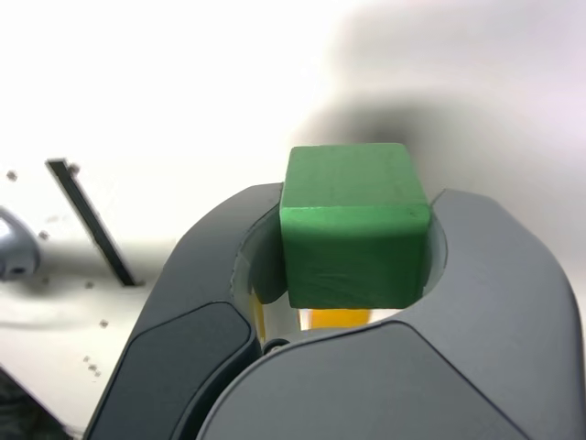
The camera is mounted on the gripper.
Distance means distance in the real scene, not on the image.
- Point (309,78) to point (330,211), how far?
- about 162 millimeters
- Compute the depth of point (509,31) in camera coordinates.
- about 199 millimeters
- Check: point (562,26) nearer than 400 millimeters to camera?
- yes
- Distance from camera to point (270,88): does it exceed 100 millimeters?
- yes
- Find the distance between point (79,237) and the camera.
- about 342 millimeters
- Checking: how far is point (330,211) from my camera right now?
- about 92 millimeters
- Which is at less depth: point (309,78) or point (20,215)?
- point (309,78)
